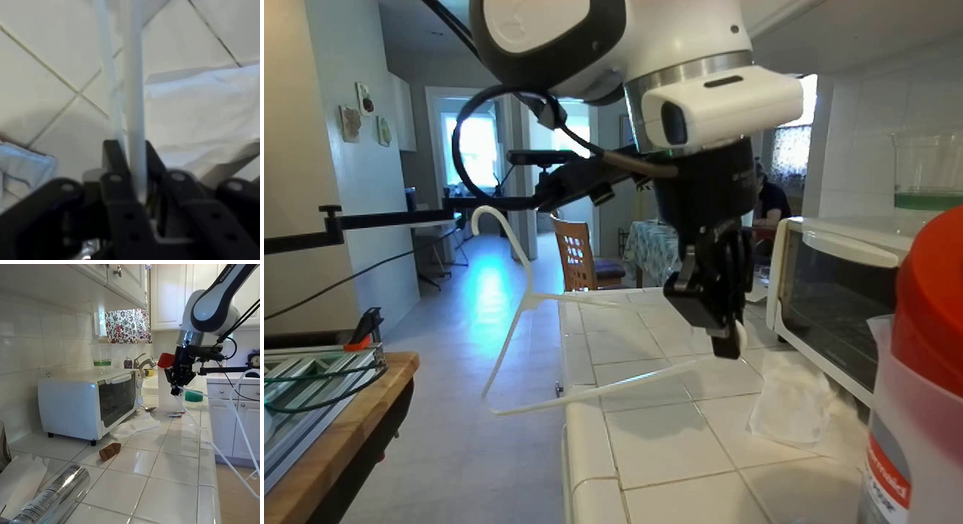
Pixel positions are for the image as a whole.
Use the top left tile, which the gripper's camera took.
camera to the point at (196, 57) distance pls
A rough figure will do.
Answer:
The depth of the point at (196, 57) is 31 centimeters.
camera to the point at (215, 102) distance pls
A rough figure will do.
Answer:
The depth of the point at (215, 102) is 33 centimeters.
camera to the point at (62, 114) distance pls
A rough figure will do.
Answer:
The depth of the point at (62, 114) is 29 centimeters.
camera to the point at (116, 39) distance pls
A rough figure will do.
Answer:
The depth of the point at (116, 39) is 27 centimeters.
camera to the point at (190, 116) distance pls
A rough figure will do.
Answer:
The depth of the point at (190, 116) is 33 centimeters.
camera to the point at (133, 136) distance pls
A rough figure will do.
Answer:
The depth of the point at (133, 136) is 16 centimeters.
